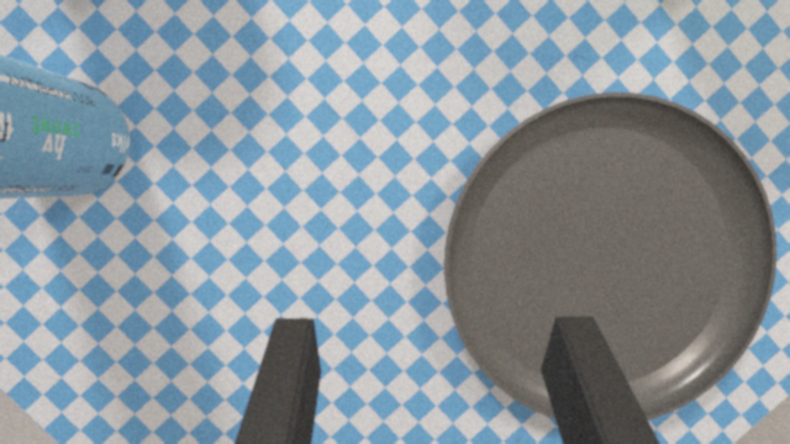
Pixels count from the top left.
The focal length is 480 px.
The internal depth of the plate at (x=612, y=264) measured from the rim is 1.2 centimeters.
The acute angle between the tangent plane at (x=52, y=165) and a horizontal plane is 90°.
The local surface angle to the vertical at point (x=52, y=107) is 0°.
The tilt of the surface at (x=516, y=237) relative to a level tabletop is 0°.
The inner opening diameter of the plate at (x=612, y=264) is 15.5 centimeters.
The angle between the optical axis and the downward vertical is 5°.
